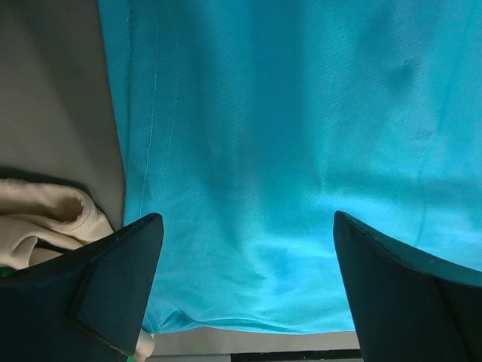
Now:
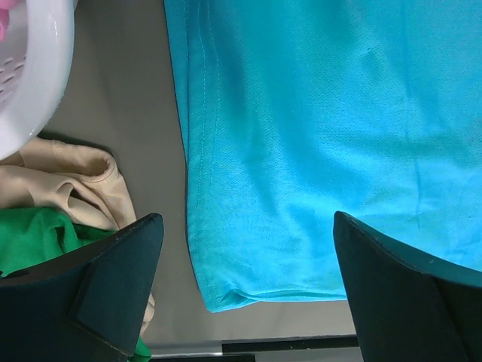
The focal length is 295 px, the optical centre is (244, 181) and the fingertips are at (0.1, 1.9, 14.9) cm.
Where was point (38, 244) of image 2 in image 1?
out of view
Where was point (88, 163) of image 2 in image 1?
[57, 203]
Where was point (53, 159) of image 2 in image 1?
[9, 201]
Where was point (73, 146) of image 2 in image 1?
[35, 185]
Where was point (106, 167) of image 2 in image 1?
[80, 212]
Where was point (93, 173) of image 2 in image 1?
[64, 218]
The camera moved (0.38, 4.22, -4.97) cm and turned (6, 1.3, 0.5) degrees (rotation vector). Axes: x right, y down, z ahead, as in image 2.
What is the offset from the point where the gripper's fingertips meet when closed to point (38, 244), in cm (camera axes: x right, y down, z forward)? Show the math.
Match in image 1: out of view, so can't triangulate
Estimated depth ≈ 17.7 cm
Right of the camera = (x − centre x) × depth / focal length = (38 − 244) × 17.7 / 295 = -12.4 cm
Down from the camera = (y − centre y) × depth / focal length = (244 − 181) × 17.7 / 295 = 3.8 cm
Offset = (right, down, depth) − fingertips = (-12.4, 3.8, 17.7) − (0.1, 1.9, 14.9) = (-12.5, 1.9, 2.8) cm
Between the fingers? no
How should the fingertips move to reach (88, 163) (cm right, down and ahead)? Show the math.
Match in image 1: (57, 203)
Lens distortion: small
Corrected for the turn = (57, 203) rotated by (-6, -1.3, -0.5) degrees = (45, 237)
Shift in y = 237 − 163 = 74 px
Pixels from centre = 237 − 181 = 56 px
Depth = (focal length × move down − pixels from centre × move ahead) / shift = (295 × 4.22 − 56 × (-4.97)) / 74 = (1244.9 − (-278.32)) / 74 = 1523.22 / 74 = 20.6 cm
Right of the camera ≈ -11.1 cm
Down from the camera ≈ -1.3 cm
Offset = (right, down, depth) − fingertips = (-11.1, -1.3, 20.6) − (0.1, 1.9, 14.9) = (-11.2, -3.2, 5.7) cm
Between the fingers? no
